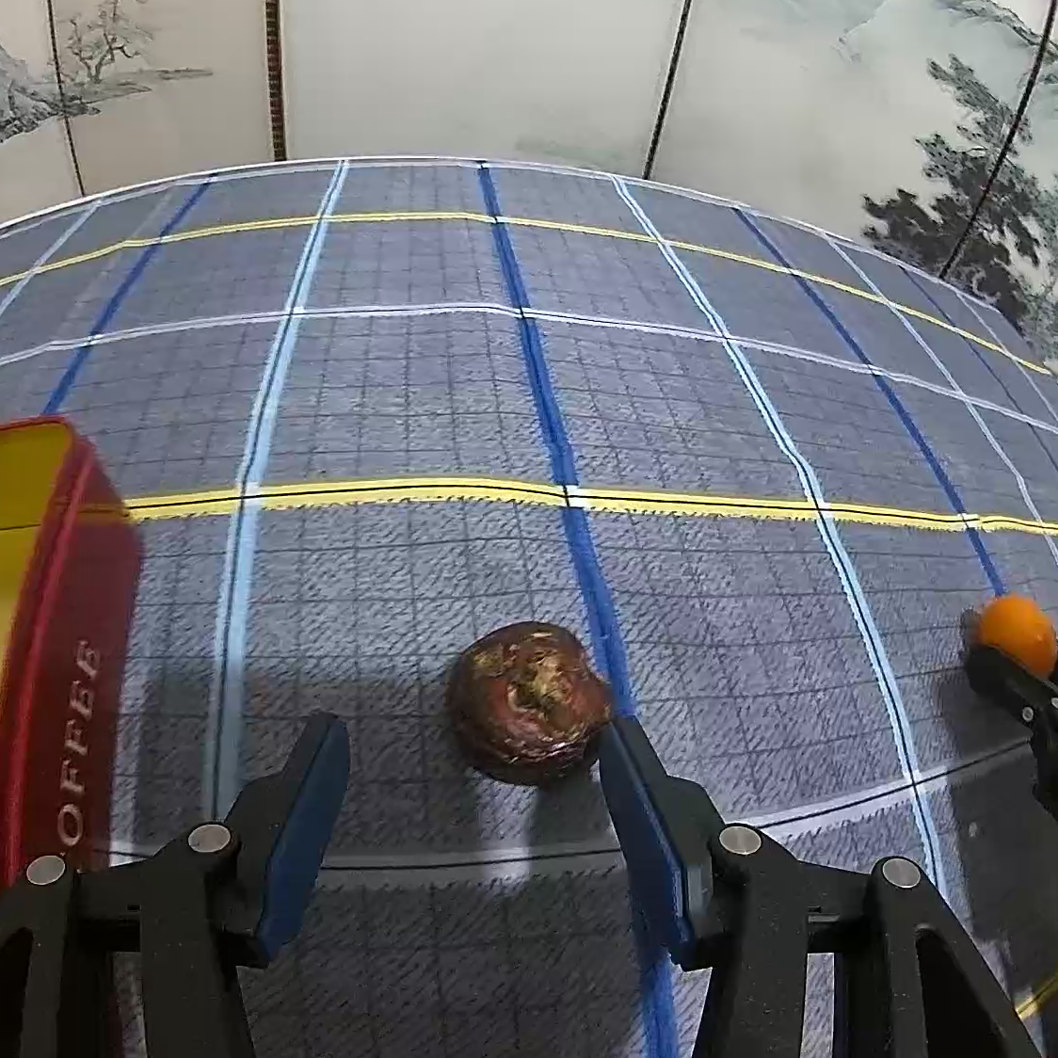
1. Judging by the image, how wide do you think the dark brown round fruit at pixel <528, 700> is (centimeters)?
It's about 4cm across.
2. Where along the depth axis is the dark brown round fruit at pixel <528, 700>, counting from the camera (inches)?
I'd estimate 5in.
